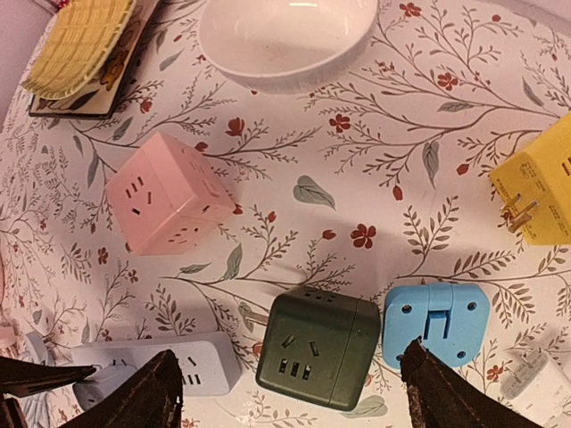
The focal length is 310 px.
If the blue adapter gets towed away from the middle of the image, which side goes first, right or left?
right
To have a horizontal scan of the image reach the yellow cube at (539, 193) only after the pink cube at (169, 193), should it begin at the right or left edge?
left
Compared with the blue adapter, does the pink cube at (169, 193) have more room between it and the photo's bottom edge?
yes
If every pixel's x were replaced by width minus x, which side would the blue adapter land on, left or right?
left
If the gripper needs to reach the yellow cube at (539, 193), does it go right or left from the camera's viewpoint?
right
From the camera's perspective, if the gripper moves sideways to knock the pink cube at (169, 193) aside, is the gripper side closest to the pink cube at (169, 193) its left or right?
left
